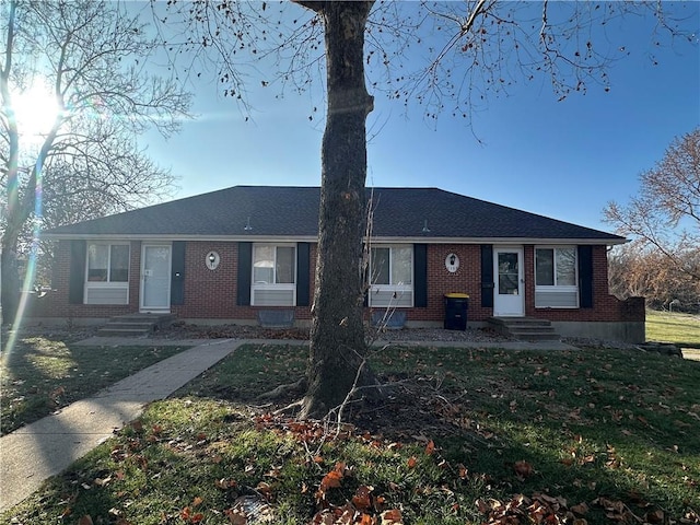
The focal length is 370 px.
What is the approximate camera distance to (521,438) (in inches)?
145

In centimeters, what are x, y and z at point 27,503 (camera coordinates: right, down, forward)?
(-239, 179, 276)

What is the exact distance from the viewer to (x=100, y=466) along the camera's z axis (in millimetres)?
3217

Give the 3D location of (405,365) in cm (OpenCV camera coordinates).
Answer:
(100, 188, 675)

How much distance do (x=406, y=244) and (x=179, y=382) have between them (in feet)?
26.9

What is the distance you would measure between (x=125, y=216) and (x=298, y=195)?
6.41 m

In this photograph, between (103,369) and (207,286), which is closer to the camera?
(103,369)

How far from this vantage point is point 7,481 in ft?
10.0

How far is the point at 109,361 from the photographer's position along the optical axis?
741 cm

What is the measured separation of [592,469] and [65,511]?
4.08m

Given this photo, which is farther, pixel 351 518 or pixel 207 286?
pixel 207 286

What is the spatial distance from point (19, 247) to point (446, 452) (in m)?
24.8

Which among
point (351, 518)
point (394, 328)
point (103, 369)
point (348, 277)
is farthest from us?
point (394, 328)

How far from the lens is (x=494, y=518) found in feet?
8.04

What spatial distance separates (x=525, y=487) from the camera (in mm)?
2844

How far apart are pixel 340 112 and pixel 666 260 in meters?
23.9

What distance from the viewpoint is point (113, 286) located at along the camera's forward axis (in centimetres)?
1229

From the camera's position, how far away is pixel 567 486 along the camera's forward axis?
288 cm

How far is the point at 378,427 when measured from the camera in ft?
12.1

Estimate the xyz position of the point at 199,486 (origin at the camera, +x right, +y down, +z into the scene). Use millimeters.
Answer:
(-1134, 1686, 2805)

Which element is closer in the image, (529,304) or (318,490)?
(318,490)

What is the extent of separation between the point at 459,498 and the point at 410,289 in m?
9.56

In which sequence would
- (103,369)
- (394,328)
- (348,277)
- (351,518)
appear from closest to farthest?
(351,518) < (348,277) < (103,369) < (394,328)
